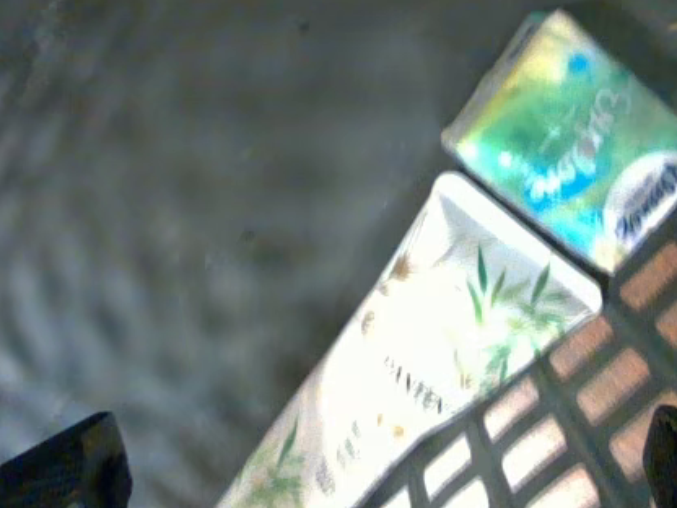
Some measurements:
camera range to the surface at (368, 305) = 196mm
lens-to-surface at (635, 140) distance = 155mm
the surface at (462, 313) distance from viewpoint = 182mm
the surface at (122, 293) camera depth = 217mm
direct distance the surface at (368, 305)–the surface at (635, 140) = 106mm
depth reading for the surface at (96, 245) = 210mm
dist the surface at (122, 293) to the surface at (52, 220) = 37mm
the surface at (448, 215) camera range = 183mm
